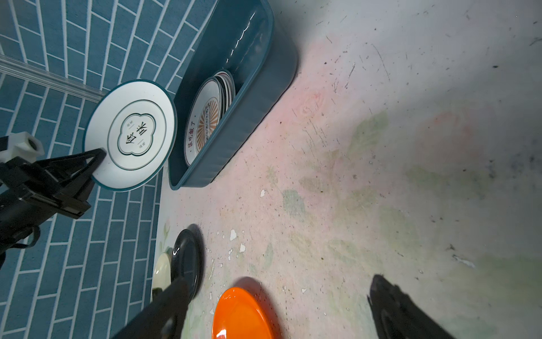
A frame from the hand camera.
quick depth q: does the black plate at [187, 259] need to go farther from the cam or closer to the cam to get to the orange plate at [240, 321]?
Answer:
closer
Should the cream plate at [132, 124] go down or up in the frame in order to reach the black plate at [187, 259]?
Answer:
down
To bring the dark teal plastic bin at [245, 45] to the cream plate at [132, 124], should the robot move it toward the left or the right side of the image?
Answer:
left
